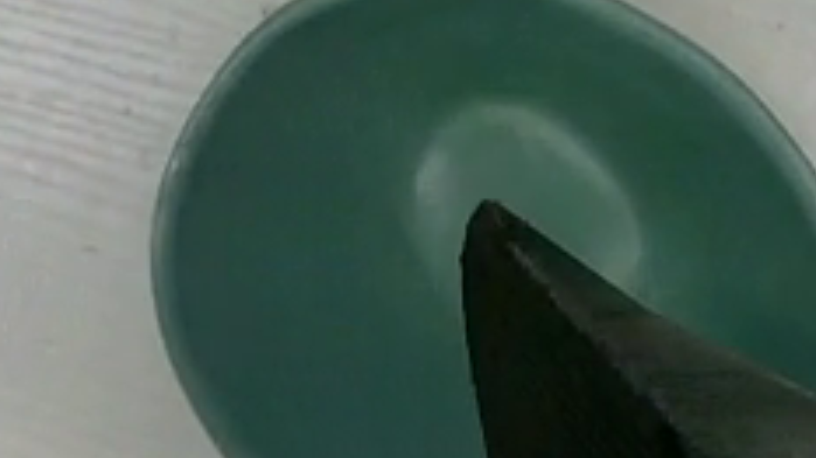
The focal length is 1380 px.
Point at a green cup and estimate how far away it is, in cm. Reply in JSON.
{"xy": [429, 85], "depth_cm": 22.1}
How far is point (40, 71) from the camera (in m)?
0.257
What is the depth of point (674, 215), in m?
0.219
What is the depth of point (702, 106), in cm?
17.8
